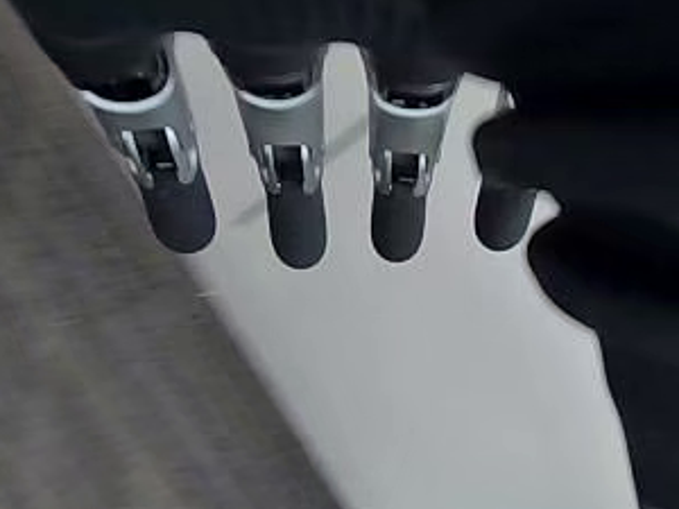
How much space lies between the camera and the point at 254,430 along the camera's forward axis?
2.154ft

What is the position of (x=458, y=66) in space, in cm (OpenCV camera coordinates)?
(1.3, -1.9, 7.3)

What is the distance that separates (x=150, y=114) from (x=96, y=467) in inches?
21.94

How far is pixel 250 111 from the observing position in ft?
0.553

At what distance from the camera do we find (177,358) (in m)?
0.688

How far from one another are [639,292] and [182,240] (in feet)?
0.454

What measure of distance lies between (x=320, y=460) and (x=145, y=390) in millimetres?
177

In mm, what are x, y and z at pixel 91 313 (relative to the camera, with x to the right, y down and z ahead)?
(-222, 57, 678)

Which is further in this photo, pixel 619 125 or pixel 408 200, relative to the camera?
pixel 408 200

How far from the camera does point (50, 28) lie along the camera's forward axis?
0.101 meters

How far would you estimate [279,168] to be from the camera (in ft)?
0.569

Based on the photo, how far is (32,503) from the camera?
0.605 meters

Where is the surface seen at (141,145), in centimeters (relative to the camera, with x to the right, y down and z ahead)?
(-4.1, -2.2, 16.1)

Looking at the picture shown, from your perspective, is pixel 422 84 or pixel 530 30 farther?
pixel 422 84

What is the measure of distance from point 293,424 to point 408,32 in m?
0.600

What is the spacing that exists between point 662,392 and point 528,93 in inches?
1.37

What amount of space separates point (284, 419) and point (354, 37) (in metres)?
0.599

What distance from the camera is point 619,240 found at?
6.5 cm

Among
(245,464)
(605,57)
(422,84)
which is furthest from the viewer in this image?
(245,464)

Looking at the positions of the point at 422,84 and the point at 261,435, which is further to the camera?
the point at 261,435

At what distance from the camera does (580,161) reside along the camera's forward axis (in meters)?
0.061

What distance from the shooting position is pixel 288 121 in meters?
0.165

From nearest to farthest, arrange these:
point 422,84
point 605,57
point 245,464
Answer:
point 605,57
point 422,84
point 245,464
